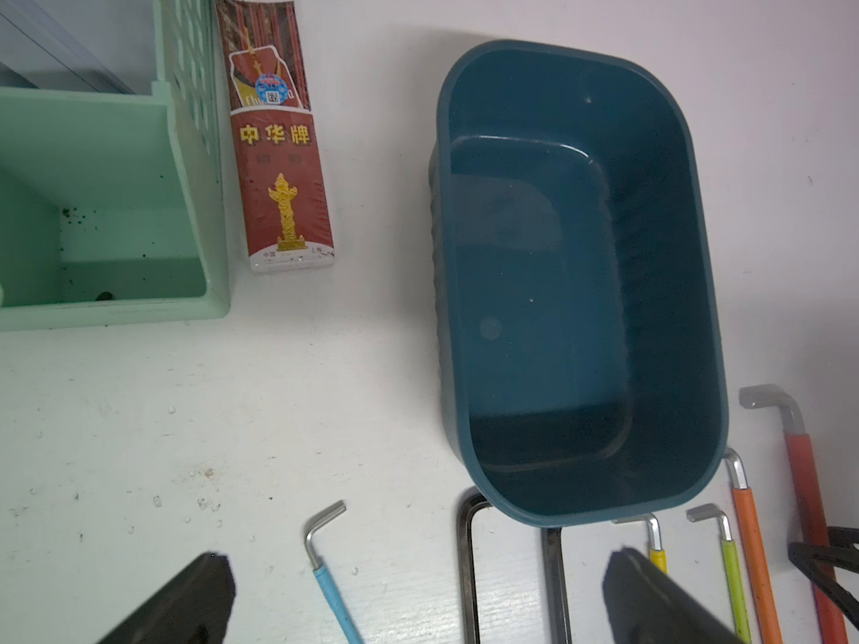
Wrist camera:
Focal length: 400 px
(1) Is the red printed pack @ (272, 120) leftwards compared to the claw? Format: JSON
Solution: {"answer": true}
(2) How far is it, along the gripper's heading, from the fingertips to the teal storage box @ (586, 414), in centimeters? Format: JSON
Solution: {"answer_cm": 16.2}
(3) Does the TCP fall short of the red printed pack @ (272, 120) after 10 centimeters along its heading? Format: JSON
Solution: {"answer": true}
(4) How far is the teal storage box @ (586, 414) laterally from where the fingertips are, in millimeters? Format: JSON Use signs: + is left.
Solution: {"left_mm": -116}
